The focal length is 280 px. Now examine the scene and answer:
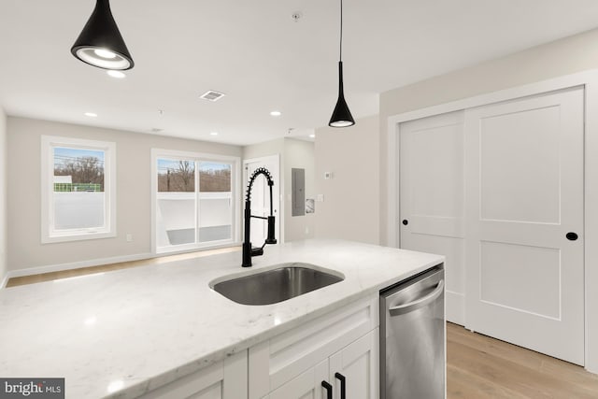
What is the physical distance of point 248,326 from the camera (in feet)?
2.59

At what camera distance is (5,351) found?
650 mm

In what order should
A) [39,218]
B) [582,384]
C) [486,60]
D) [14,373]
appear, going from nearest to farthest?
[14,373] < [582,384] < [486,60] < [39,218]

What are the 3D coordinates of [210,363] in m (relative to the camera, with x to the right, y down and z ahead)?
(-0.21, 0.39, 0.67)

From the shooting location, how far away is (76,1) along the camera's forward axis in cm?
173

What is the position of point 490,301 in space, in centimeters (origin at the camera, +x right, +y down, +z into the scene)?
(169, 90, 252)

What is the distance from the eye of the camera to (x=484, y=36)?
2143 millimetres

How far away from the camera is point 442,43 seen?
2.25 m

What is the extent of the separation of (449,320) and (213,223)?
16.6 ft

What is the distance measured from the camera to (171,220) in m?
5.89

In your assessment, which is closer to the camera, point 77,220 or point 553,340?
point 553,340

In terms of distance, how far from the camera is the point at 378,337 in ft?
3.91

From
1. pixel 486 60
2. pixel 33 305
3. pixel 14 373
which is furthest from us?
pixel 486 60

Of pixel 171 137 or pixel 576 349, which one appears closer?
pixel 576 349

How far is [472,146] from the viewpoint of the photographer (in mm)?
2611

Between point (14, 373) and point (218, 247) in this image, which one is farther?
point (218, 247)

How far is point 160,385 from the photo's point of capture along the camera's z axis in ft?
1.94

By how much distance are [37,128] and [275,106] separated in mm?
3758

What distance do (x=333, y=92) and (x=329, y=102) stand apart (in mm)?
342

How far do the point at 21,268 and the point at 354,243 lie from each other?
5148 mm

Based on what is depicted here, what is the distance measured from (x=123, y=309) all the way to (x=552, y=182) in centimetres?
289

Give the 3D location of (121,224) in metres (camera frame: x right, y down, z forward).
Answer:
(-3.23, 0.46, 5.16)

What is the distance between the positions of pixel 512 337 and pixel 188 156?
19.4 feet
